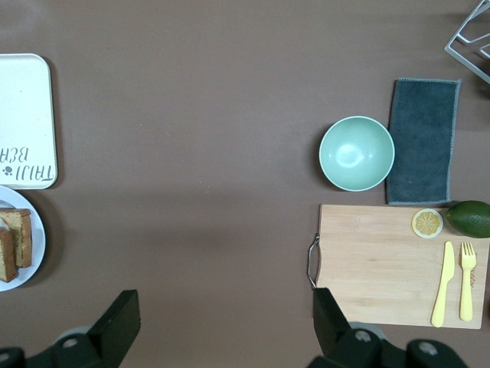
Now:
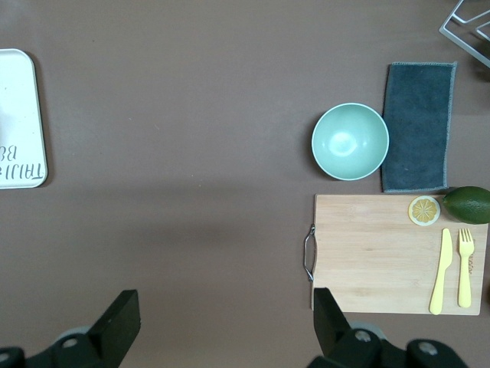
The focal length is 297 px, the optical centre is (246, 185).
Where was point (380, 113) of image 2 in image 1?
[386, 126]
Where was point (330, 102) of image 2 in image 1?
[337, 114]
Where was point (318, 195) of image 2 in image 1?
[323, 205]
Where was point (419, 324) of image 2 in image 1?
[421, 336]
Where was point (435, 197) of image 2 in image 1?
[438, 210]
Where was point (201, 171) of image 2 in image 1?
[209, 178]
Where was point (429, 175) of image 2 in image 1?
[432, 188]
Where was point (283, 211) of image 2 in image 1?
[289, 220]
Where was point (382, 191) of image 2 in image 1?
[386, 202]
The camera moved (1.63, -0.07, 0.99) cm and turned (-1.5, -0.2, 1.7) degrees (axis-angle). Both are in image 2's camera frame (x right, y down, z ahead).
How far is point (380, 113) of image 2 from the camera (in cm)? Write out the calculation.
In image 1: (386, 126)
Lens distortion: small
Without the rotation = (386, 126) rotated by (1.5, 0.2, -1.7) degrees = (386, 114)
Shift in x = 386 − 380 = 6 px, too small to triangulate
Estimated depth ≈ 55.8 cm
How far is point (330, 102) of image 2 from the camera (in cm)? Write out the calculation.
In image 1: (337, 114)
Lens distortion: small
Without the rotation = (337, 114) rotated by (1.5, 0.2, -1.7) degrees = (336, 103)
Shift in x = 336 − 330 = 6 px, too small to triangulate
Estimated depth ≈ 55.9 cm
